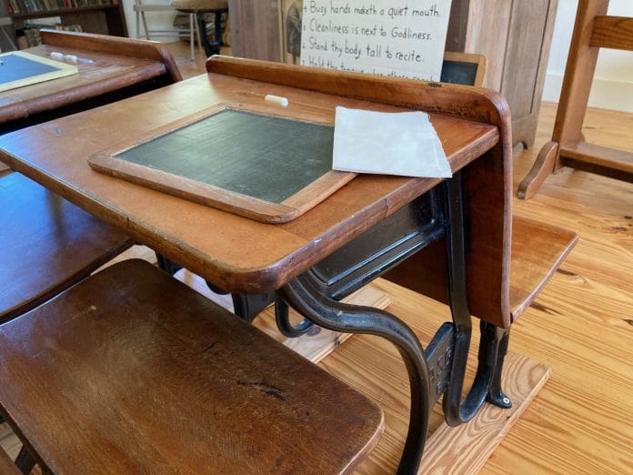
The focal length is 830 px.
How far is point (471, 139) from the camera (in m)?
0.926
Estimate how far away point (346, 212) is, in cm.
80.4
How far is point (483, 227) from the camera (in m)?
1.075
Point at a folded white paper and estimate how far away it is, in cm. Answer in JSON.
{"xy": [387, 144], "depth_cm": 91.4}
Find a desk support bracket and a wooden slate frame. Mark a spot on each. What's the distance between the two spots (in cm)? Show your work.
Desk support bracket: pixel (464, 328), depth ≈ 118.7 cm
Wooden slate frame: pixel (214, 191), depth ≈ 83.9 cm
Gap in the image plane ≈ 35.9 cm
Depth gap = 118.7 − 83.9 = 34.8 cm
Total distance = √(gap in the image plane² + depth gap²) = √(35.9² + 34.8²) = 50.0 cm
